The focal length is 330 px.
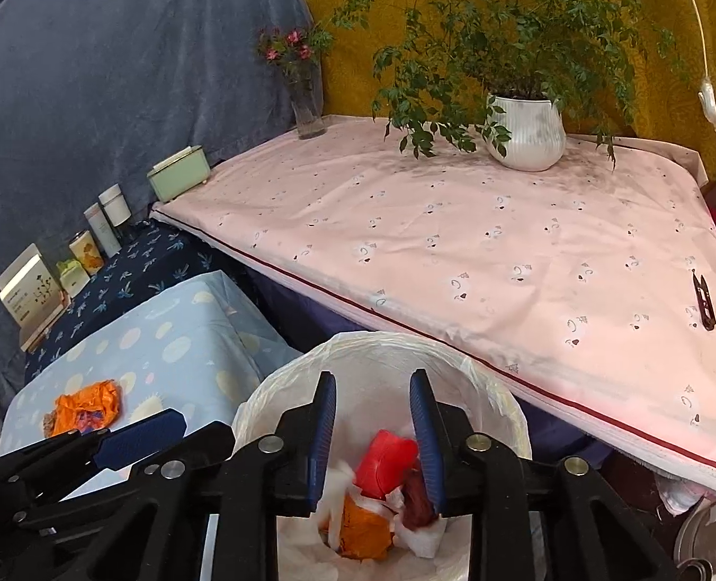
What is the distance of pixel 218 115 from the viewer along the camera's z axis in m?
0.963

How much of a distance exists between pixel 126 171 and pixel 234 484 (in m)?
1.155

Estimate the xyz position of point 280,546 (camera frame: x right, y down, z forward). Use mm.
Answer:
(-60, 188, 182)

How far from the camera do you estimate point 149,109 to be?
78.5cm

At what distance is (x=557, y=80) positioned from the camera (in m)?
0.308

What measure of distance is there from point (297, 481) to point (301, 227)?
1.440ft

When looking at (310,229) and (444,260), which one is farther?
(310,229)

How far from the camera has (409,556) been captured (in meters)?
0.289

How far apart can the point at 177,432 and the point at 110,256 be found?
104.3 centimetres

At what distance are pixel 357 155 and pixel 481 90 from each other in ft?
1.058

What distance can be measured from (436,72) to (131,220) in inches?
40.41

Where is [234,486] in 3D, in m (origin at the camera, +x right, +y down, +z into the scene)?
(-0.029, 0.044, 0.061)

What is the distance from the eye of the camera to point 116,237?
2.888 feet

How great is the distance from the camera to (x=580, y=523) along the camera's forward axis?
0.043 m

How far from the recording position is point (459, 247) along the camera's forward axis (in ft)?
1.233

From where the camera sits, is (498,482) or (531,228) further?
(531,228)

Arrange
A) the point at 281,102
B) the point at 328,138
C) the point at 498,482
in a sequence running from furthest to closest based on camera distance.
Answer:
the point at 281,102, the point at 328,138, the point at 498,482

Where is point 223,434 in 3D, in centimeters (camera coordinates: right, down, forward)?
(-6.0, 6.4, 12.8)

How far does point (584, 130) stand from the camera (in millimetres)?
563

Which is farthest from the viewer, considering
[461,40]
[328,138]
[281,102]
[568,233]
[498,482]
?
[281,102]

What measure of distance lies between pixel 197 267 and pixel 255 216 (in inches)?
15.11

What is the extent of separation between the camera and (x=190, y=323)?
43.6 centimetres

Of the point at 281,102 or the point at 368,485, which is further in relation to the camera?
the point at 281,102
